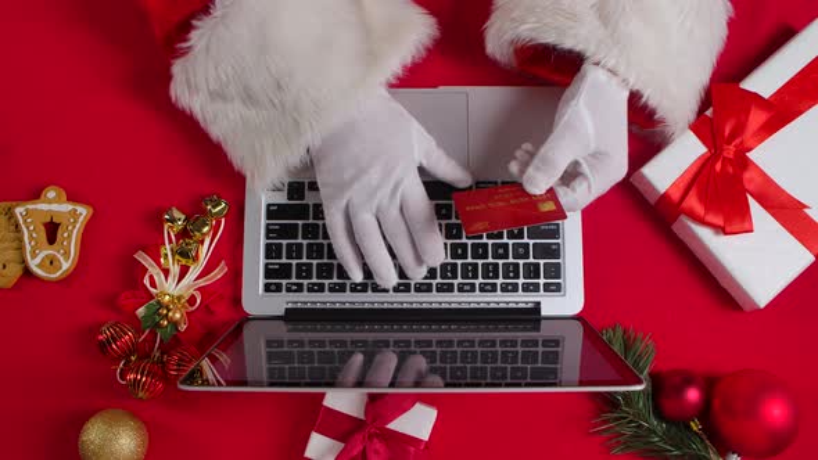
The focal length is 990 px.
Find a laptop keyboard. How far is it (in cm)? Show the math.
Location: (455, 276)
Endpoints: (266, 245), (560, 262)
Size in the image = sqrt((560 - 266)^2 + (262 - 245)^2) = 294 px
Physical size ≈ 26.4 cm
Depth = focal length * physical size / size in the image = 990 * 26.4 / 294 = 88.9 cm
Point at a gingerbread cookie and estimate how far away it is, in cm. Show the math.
Location: (54, 241)
Endpoints: (49, 280), (53, 186)
Size in the image = sqrt((53 - 49)^2 + (280 - 186)^2) = 94 px
Physical size ≈ 8.7 cm
Depth = focal length * physical size / size in the image = 990 * 8.7 / 94 = 91.6 cm
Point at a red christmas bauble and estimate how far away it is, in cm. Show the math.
Location: (680, 395)
Endpoints: (655, 387), (703, 403)
Size in the image = sqrt((703 - 655)^2 + (403 - 387)^2) = 51 px
Physical size ≈ 4.4 cm
Depth = focal length * physical size / size in the image = 990 * 4.4 / 51 = 85.4 cm
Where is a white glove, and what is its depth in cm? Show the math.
Location: (383, 191)
Endpoints: (373, 97), (393, 284)
Size in the image = sqrt((393 - 373)^2 + (284 - 97)^2) = 188 px
Physical size ≈ 16.4 cm
Depth = focal length * physical size / size in the image = 990 * 16.4 / 188 = 86.4 cm
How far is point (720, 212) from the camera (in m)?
0.880
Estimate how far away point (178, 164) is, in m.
0.942
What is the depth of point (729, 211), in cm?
87.7
